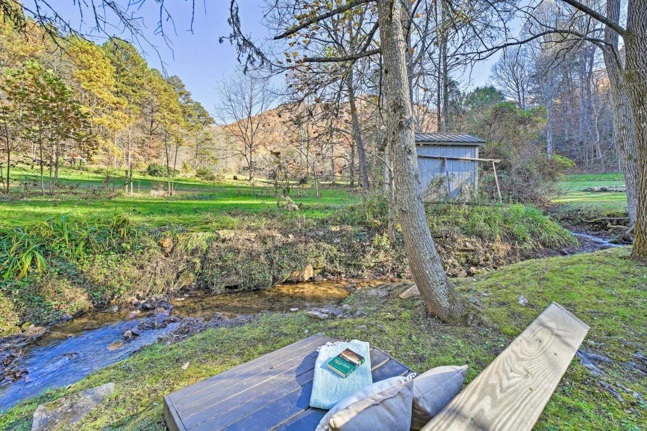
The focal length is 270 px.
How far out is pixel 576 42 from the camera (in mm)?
3623

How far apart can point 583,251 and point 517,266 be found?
280cm

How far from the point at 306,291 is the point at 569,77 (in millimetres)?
28117

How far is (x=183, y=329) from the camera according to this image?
11.5 feet

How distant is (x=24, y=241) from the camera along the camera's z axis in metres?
4.34

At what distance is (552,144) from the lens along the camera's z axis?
21750mm

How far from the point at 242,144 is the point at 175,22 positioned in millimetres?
28451

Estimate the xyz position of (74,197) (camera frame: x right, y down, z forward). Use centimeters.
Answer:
(-892, -65, 960)

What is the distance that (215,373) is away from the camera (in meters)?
2.25

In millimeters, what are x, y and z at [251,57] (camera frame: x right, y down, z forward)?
(-851, -1876, 3189)

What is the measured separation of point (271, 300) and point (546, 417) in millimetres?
3917

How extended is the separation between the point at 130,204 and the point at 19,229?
4.11 m

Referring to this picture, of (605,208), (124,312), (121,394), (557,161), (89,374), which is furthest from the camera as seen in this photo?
(557,161)

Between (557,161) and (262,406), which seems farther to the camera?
(557,161)

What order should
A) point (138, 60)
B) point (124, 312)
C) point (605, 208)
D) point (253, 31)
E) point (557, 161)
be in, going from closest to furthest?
point (253, 31) < point (124, 312) < point (605, 208) < point (557, 161) < point (138, 60)

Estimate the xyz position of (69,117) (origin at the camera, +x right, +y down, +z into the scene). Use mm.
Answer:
(-9185, -3546, 9695)

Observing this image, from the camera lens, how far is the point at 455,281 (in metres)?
4.56

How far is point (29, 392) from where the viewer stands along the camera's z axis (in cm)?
245

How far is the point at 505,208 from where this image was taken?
7527mm

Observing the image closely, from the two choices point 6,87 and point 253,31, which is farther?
point 6,87

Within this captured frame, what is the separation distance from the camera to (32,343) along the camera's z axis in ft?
10.9

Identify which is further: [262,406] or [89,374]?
[89,374]

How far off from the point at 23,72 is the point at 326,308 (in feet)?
40.1
